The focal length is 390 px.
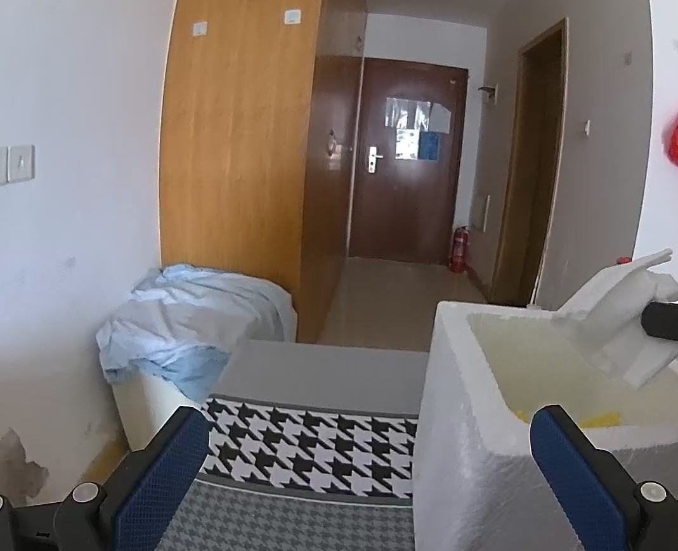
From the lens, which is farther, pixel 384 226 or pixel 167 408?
pixel 384 226

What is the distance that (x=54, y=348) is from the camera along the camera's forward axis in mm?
876

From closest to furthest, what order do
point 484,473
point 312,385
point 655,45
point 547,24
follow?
point 484,473 → point 312,385 → point 655,45 → point 547,24

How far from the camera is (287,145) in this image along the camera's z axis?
52.20 inches

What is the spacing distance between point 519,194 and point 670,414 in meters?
2.758

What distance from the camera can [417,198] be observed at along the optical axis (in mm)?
3807

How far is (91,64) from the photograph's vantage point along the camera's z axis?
0.857 meters

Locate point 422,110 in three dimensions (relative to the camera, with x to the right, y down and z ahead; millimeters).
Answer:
(800, -1637, 3557)

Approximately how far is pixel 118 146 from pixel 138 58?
328mm

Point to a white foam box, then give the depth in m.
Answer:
[498, 463], 0.132 m

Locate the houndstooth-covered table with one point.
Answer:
(301, 450)

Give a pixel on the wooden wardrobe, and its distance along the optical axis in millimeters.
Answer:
(250, 108), 1296 millimeters

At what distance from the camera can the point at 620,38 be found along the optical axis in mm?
1149

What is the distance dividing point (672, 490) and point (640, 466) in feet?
0.165

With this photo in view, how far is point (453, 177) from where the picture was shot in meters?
3.716

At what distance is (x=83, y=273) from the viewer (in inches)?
39.56

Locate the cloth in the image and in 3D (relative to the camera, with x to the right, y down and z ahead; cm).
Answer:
(619, 323), at (14.7, 2.4, 16.6)

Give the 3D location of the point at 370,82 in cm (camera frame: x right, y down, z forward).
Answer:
(28.4, -190.8, 352.3)

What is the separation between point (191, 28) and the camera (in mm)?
1212

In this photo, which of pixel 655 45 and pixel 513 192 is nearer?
pixel 655 45

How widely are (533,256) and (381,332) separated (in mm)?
1110
